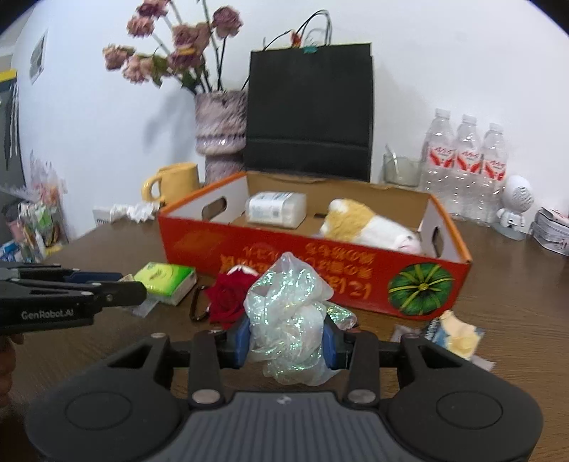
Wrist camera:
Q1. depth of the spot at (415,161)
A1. 492 millimetres.

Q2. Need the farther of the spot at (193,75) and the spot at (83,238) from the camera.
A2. The spot at (193,75).

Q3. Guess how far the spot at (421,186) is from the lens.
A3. 479 millimetres.

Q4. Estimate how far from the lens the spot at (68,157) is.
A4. 986 millimetres.

